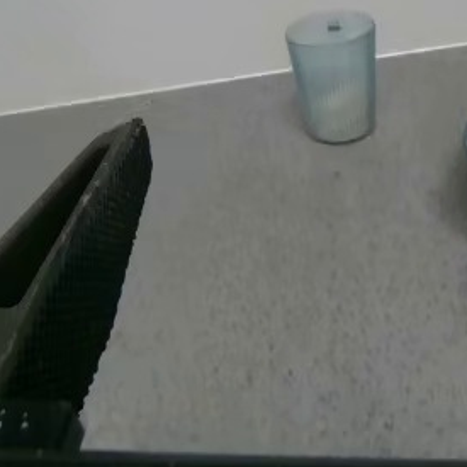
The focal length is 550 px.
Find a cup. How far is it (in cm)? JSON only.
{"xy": [333, 75], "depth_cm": 49.4}
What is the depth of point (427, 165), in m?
0.494
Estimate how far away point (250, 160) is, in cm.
54.2
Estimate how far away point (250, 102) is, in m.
0.643
